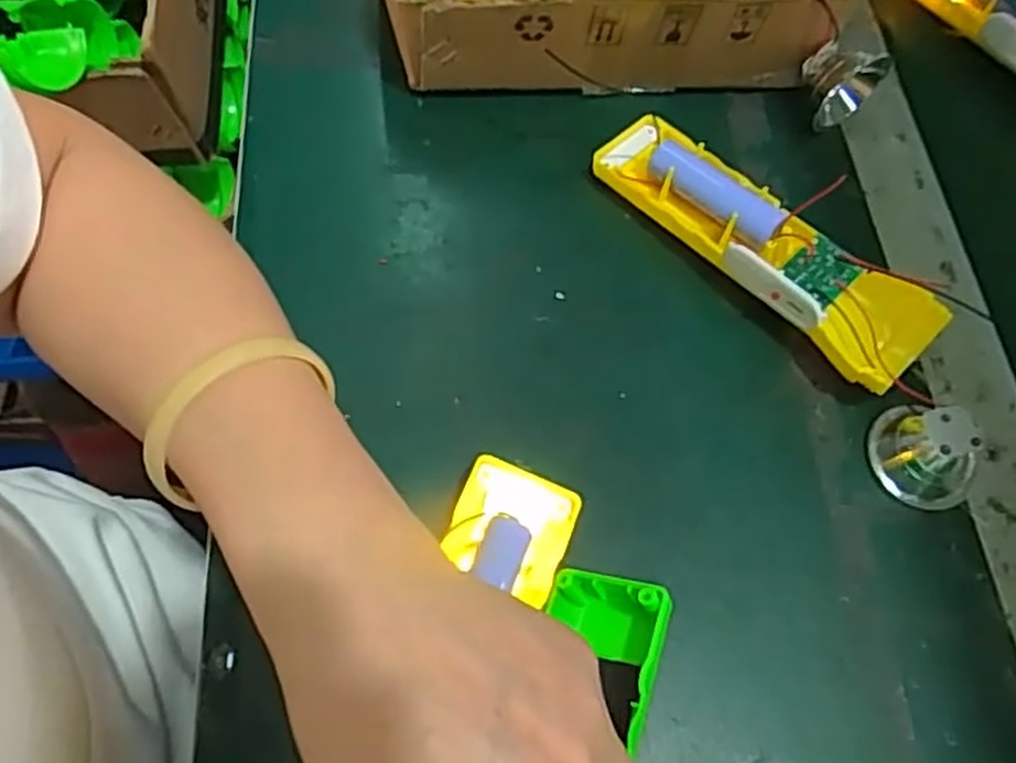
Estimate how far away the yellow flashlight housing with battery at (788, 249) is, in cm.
35.7
